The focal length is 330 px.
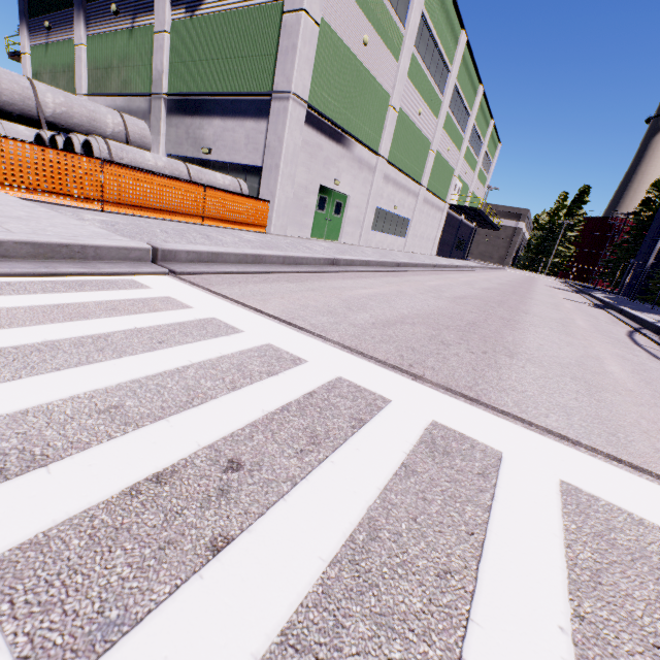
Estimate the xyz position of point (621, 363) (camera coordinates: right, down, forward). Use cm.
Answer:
(419, 48, 475)

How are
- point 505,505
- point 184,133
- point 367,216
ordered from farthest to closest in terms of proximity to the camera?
point 367,216, point 184,133, point 505,505

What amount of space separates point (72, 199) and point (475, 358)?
9653 millimetres

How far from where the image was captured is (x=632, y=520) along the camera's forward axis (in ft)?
5.16

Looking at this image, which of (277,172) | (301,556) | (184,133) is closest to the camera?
(301,556)

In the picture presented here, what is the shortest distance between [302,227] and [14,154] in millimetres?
10011

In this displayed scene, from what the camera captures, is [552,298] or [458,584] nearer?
[458,584]

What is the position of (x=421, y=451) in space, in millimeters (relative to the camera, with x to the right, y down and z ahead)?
(484, 642, 1749)

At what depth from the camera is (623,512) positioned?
1.62m

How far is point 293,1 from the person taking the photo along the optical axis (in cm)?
1148

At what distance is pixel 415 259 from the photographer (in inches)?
883

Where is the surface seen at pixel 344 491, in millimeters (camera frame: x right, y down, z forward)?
(62, 672, 1373)

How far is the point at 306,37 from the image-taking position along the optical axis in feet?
38.7

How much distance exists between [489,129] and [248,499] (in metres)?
45.1

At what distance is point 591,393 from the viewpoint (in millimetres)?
3217

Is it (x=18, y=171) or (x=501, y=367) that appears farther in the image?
(x=18, y=171)

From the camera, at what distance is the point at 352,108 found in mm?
15570

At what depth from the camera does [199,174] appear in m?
11.7

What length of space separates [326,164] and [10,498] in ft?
54.2

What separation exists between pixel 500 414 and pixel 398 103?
21047 millimetres

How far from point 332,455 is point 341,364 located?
1.11m

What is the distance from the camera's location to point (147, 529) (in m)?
1.05

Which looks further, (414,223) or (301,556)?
(414,223)
